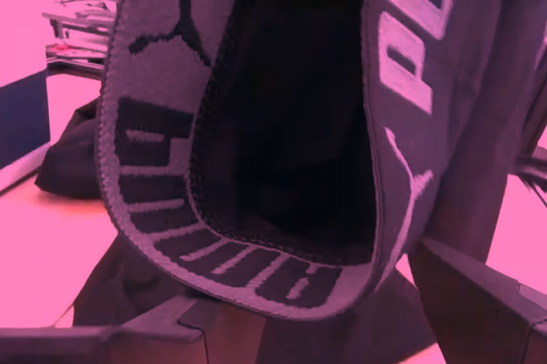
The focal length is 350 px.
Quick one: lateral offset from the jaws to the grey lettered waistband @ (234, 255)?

0.030 m left

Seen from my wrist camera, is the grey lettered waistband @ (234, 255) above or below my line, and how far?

0.011 m up

